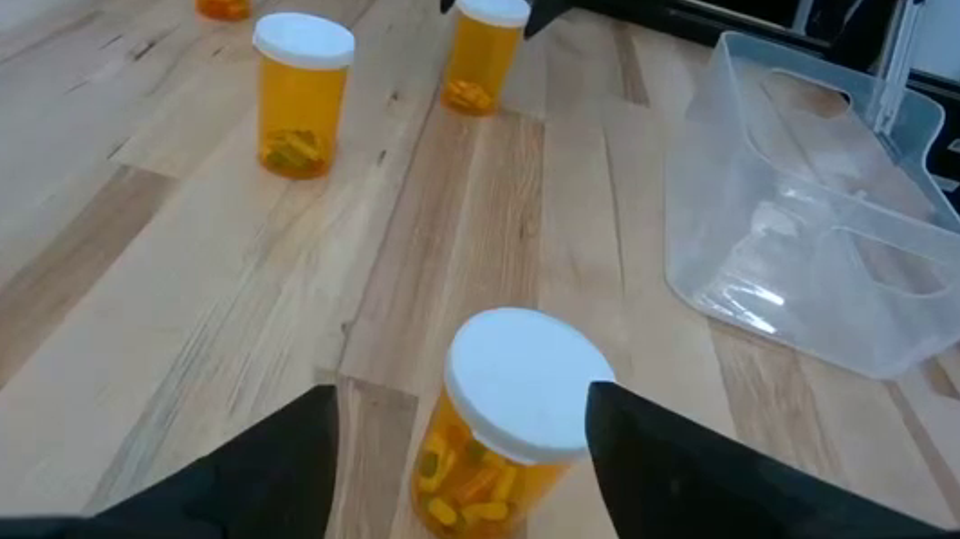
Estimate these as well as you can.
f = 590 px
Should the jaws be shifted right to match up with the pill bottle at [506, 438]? yes
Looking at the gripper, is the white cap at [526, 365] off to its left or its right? right
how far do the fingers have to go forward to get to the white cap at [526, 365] 0.045 metres
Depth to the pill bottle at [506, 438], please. 0.142 metres
